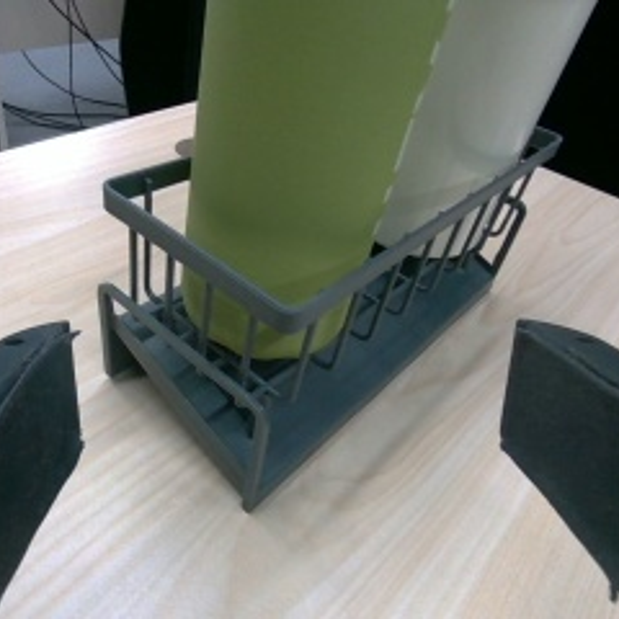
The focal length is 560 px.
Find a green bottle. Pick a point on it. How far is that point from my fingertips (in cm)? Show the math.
Where the fingertips would meet: at (295, 346), depth ≈ 11.4 cm
Green bottle: at (313, 76), depth ≈ 14.7 cm
Forward = object depth − fingertip depth = 14.7 − 11.4 = 3.3 cm
Right of the fingertips ≈ 0.8 cm
Down from the fingertips ≈ -6.9 cm
Total distance = √(forward² + right² + down²) = √(3.3² + 0.8² + (-6.9)²) = 7.7 cm
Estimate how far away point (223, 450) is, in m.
0.217
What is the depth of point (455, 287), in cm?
32.9
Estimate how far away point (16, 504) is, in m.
0.076
